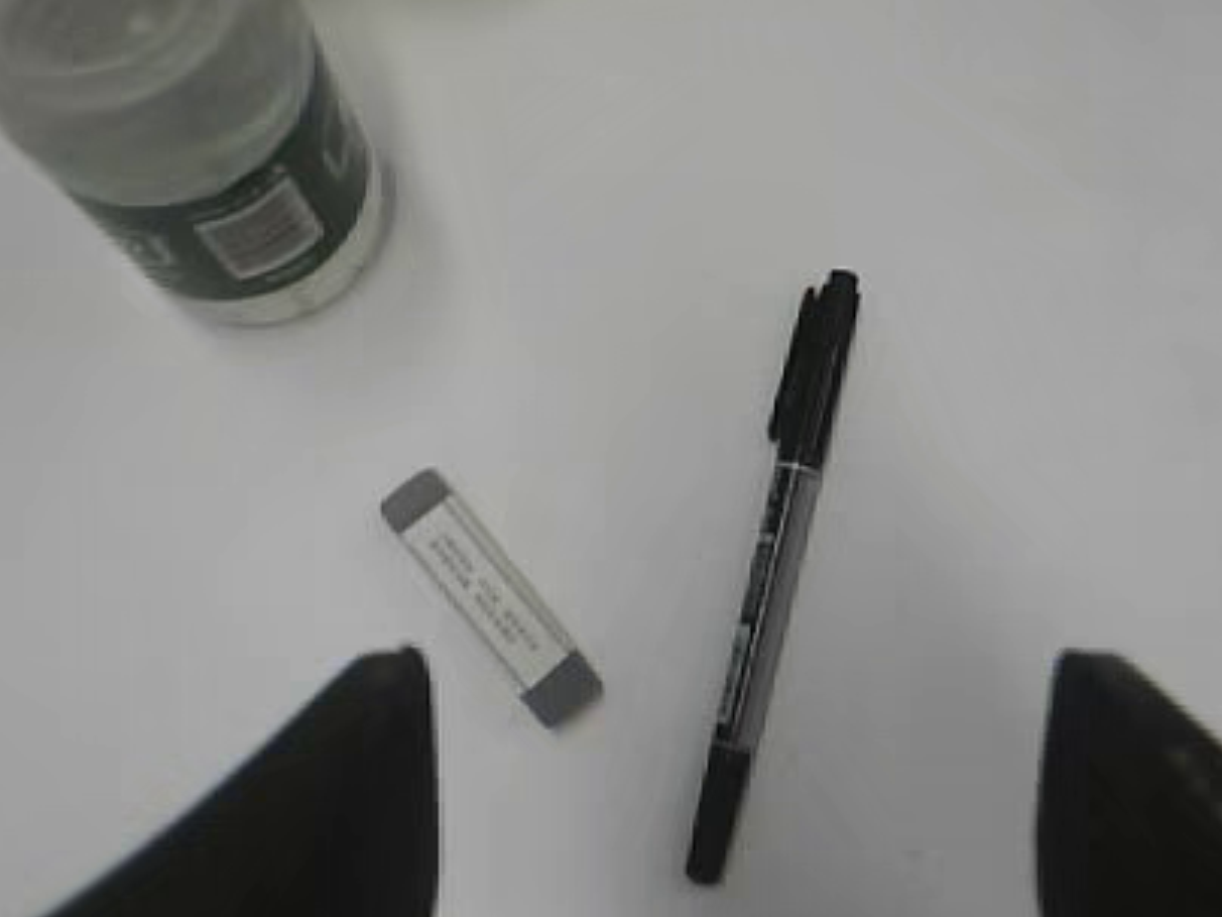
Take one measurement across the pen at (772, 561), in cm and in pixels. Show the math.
True size ≈ 13.9 cm
Endpoints: (705, 880), (834, 273)
Apparent size = √((834 - 705)² + (880 - 273)²) = 621 px
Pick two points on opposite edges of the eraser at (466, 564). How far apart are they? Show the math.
True size ≈ 6.5 cm
Endpoints: (406, 486), (580, 711)
Apparent size = √((580 - 406)² + (711 - 486)²) = 284 px
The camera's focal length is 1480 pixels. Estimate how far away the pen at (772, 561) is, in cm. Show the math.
Distance from the camera = focal length · true size / apparent size = 1480 · 13.9 / 621 = 33.1 cm
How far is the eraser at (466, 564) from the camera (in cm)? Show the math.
Distance from the camera = focal length · true size / apparent size = 1480 · 6.5 / 284 = 33.9 cm
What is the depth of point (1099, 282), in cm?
36.1
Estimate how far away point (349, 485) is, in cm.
34.7
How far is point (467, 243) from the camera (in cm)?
36.4
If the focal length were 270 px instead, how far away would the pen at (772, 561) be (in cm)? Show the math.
Distance from the camera = focal length · true size / apparent size = 270 · 13.9 / 621 = 6.0 cm
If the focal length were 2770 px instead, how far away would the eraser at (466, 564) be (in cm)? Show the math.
Distance from the camera = focal length · true size / apparent size = 2770 · 6.5 / 284 = 63.4 cm
